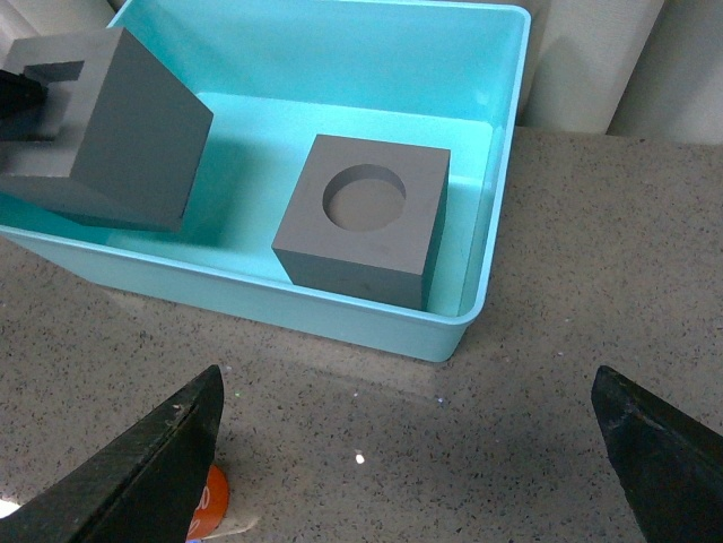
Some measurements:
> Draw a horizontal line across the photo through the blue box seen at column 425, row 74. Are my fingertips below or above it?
Below
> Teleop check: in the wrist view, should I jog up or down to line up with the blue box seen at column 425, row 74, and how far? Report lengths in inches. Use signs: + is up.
1.2
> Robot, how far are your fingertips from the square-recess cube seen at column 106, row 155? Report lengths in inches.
9.4
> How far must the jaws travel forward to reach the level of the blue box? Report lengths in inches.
12.8
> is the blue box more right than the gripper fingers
Yes
